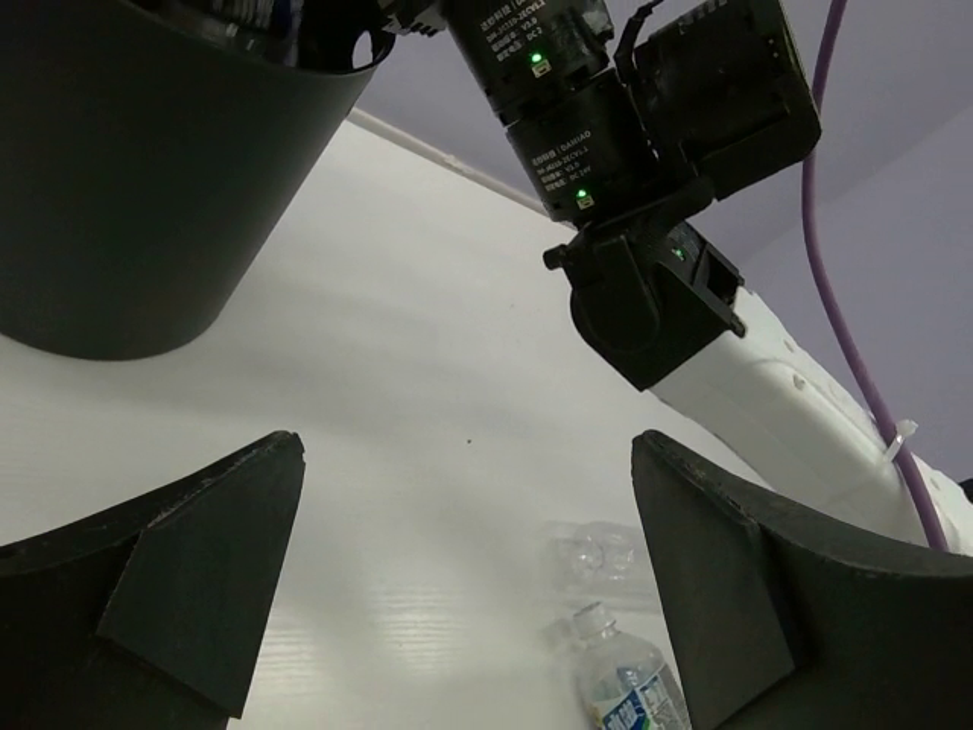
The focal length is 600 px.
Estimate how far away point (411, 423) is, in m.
0.50
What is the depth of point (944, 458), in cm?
74.3
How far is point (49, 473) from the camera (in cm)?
32.8
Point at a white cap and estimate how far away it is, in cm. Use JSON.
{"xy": [593, 619], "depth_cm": 46.1}
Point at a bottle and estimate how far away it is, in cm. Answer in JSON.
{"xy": [630, 691], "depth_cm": 42.9}
